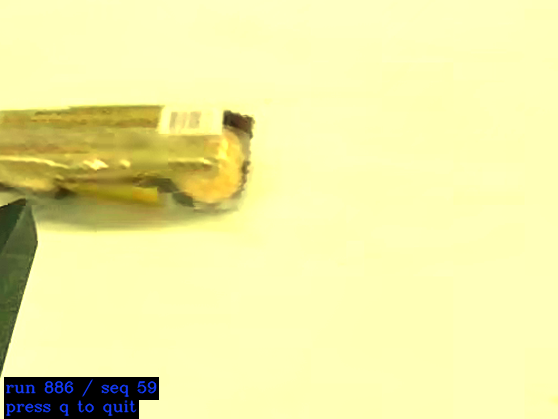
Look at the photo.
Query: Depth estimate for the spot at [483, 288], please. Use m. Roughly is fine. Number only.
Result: 0.29
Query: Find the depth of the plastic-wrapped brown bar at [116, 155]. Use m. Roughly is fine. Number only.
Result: 0.30
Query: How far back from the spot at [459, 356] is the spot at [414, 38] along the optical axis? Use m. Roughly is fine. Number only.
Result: 0.13
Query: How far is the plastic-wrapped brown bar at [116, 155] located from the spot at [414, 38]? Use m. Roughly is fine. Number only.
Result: 0.19
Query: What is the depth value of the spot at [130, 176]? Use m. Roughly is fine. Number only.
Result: 0.30
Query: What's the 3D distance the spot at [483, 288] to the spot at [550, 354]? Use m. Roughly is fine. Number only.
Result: 0.04
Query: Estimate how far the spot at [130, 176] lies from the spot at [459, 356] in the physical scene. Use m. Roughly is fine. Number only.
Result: 0.15
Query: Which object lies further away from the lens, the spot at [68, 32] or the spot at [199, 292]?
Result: spot at [68, 32]
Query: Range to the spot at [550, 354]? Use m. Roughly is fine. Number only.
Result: 0.27
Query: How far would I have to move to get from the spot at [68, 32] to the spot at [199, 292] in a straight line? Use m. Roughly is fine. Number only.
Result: 0.20
